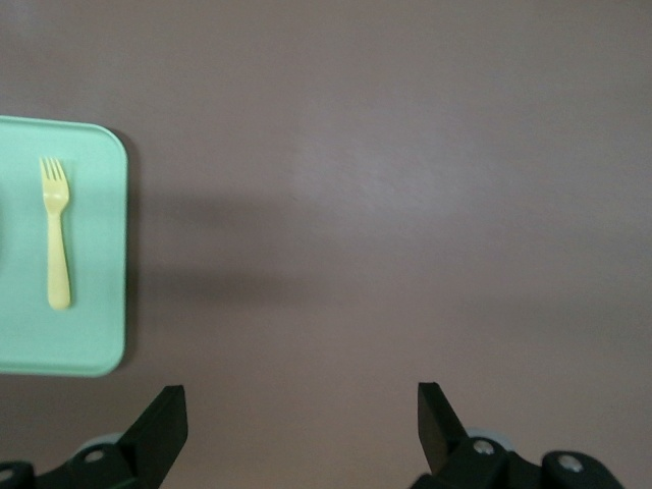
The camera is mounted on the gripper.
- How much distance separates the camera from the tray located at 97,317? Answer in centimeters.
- 42.3 cm
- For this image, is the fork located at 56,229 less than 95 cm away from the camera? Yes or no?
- yes
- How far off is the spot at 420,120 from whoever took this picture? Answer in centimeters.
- 41.9 cm
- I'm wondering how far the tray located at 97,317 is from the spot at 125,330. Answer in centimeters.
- 3.3 cm
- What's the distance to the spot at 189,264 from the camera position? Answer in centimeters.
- 42.4 cm
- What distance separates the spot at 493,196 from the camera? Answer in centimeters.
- 43.5 cm
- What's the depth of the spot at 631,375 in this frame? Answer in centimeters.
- 47.5 cm
